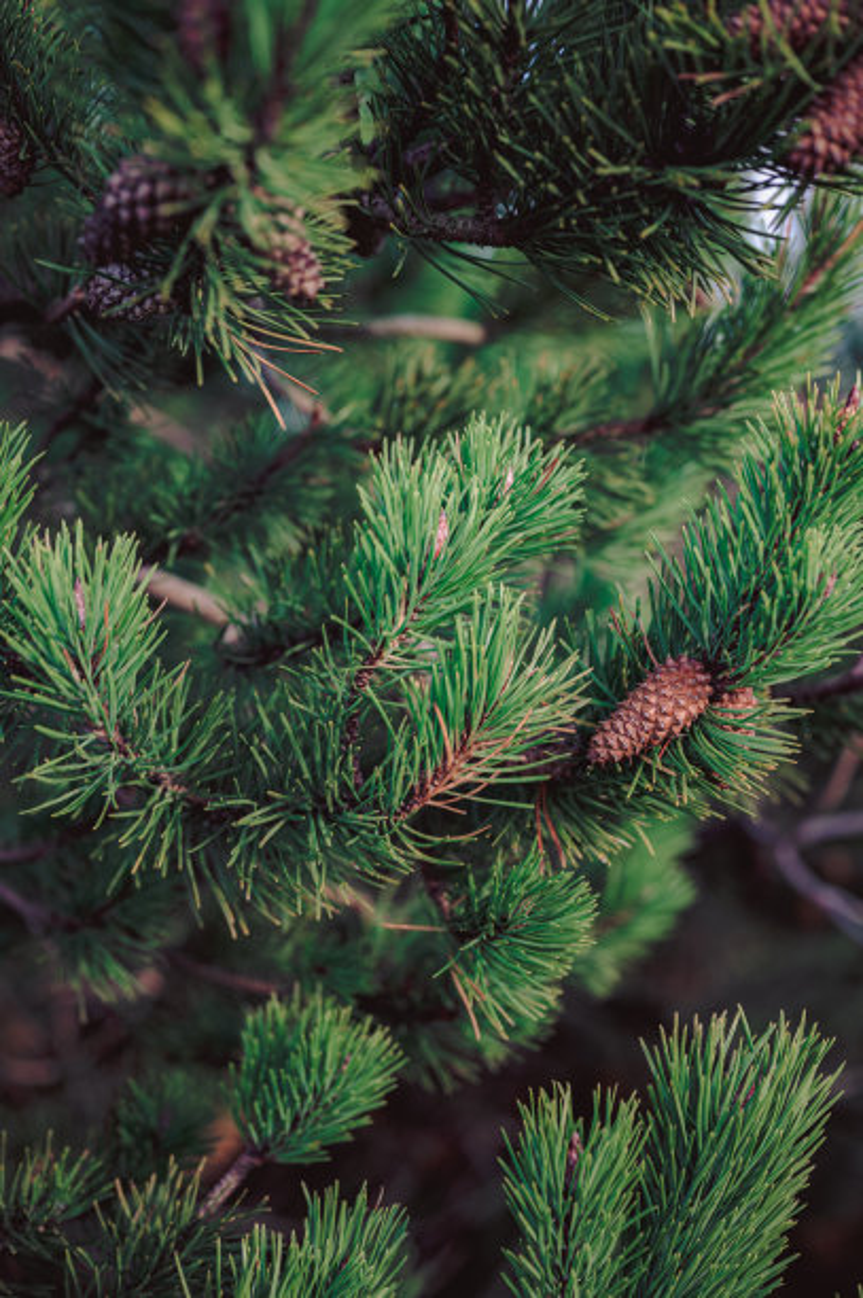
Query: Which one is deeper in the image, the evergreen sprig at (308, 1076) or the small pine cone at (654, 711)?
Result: the evergreen sprig
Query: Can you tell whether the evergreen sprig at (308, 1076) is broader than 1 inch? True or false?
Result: true
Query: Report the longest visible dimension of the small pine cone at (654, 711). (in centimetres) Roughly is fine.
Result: 5 centimetres
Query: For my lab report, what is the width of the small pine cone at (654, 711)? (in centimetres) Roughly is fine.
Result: 2 centimetres
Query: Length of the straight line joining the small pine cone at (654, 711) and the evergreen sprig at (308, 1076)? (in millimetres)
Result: 215 millimetres
